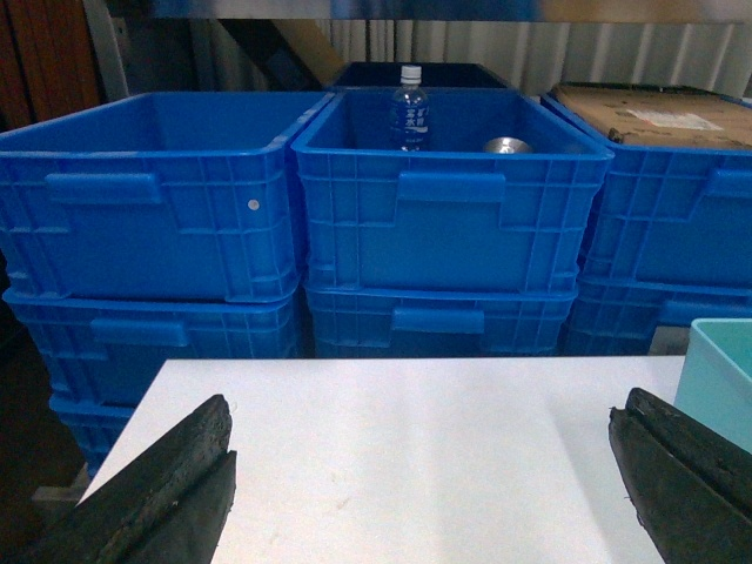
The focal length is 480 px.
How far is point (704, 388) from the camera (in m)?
0.38
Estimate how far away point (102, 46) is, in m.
0.73
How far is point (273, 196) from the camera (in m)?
0.46
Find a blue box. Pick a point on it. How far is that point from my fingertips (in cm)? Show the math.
Where the fingertips would meet: pixel (428, 401), depth ≈ 10.0 cm
Blue box: pixel (448, 217), depth ≈ 48.8 cm
Ahead = object depth - fingertip depth = 48.8 - 10.0 = 38.8 cm
Right of the fingertips ≈ 5.4 cm
Down from the fingertips ≈ -10.1 cm
Distance = √(ahead² + right² + down²) = √(38.8² + 5.4² + (-10.1)²) = 40.5 cm
